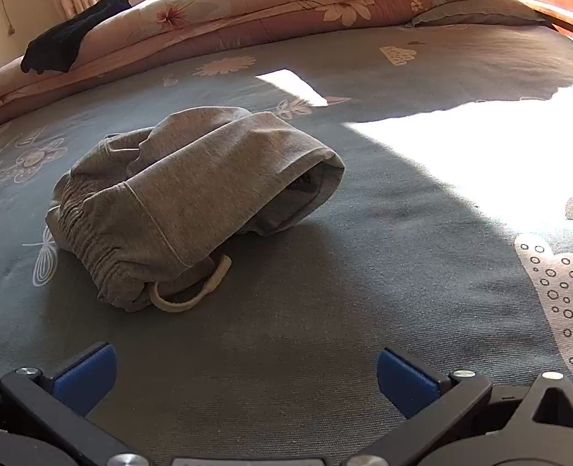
Query: distance the blue-grey flowered bedsheet located at (426, 217) and the surface at (111, 319)
Answer in centimeters. Tell me briefly.
Result: About 29.0 cm.
Query: What's the camera's distance to the blue-grey flowered bedsheet located at (426, 217), in centimeters? Tell me briefly.
Result: 35.2 cm.
Query: Distance between the surface at (526, 302) and the black garment located at (71, 37) please
Answer in centimeters. Tell me briefly.
Result: About 123.6 cm, straight-line.
Query: What's the range from the camera to the surface at (486, 243), in centimeters? Tell me briefly.
Result: About 31.3 cm.
Query: Can you tell how far the black garment located at (71, 37) is from the camera, in centimeters? Tell me briefly.
Result: The depth is 97.2 cm.
